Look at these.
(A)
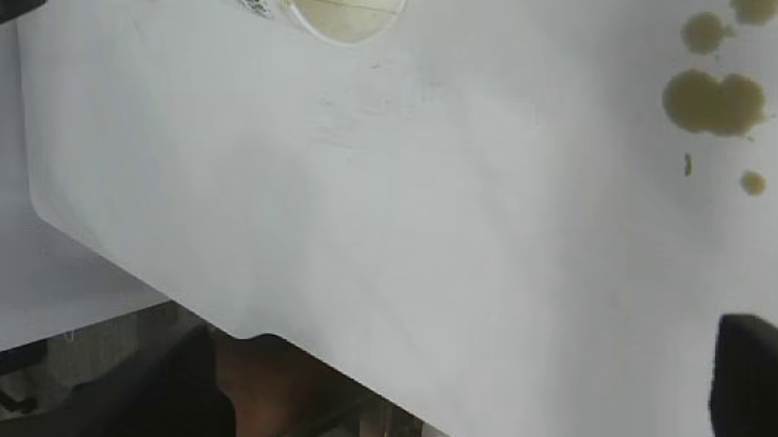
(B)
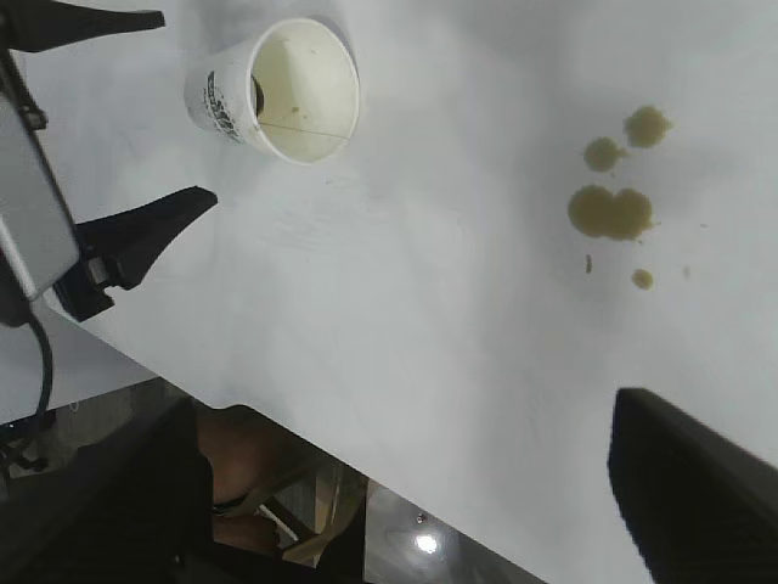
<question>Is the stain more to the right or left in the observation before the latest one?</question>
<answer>right</answer>
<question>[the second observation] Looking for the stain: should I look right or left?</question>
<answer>right</answer>
